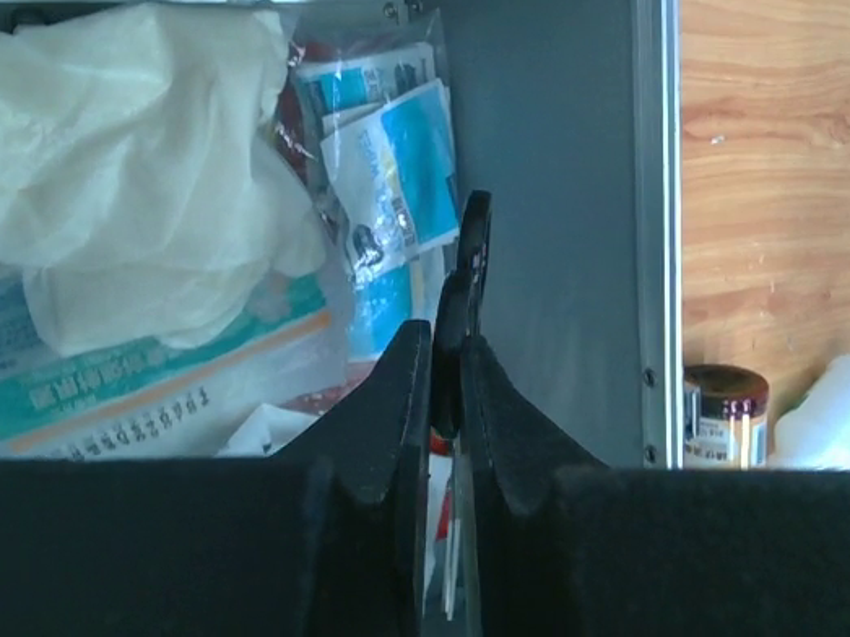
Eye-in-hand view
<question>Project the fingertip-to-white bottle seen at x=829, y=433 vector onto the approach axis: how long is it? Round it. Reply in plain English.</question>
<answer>Still 9 centimetres.</answer>
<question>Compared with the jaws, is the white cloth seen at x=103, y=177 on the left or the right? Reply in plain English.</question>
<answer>From what I can see, left.</answer>
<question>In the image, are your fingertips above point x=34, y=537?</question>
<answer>Yes.</answer>
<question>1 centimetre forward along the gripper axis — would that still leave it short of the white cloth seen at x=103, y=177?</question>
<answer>yes</answer>
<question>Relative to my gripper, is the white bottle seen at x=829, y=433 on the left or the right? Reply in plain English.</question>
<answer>Right.</answer>
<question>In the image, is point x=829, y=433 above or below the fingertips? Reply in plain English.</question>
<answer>Point x=829, y=433 appears below the fingertips in the image.</answer>
